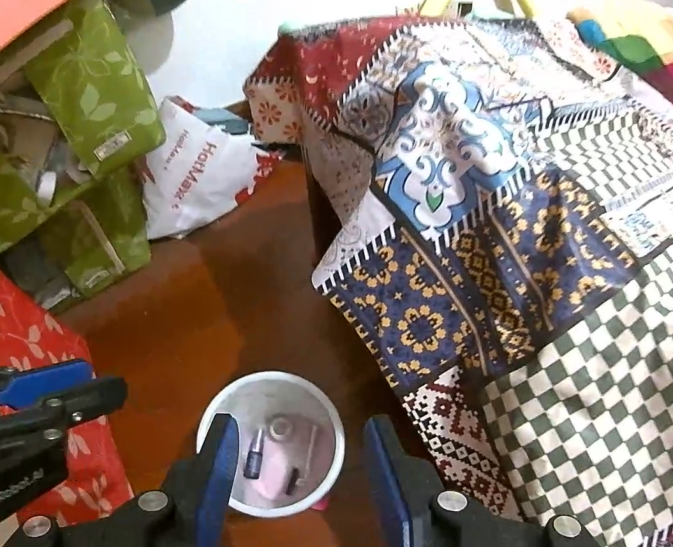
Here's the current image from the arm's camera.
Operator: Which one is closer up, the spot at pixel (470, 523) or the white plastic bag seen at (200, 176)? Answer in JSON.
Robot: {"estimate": "spot at pixel (470, 523)"}
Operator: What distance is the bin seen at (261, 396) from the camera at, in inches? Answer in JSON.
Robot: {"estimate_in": 21.1}
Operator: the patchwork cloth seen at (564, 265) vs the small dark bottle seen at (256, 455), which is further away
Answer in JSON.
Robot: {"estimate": "small dark bottle"}
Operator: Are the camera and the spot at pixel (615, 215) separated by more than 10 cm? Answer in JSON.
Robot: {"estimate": true}
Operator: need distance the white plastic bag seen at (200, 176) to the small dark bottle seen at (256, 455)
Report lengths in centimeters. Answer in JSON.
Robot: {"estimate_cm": 58.8}
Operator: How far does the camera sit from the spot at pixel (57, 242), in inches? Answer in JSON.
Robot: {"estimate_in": 25.6}
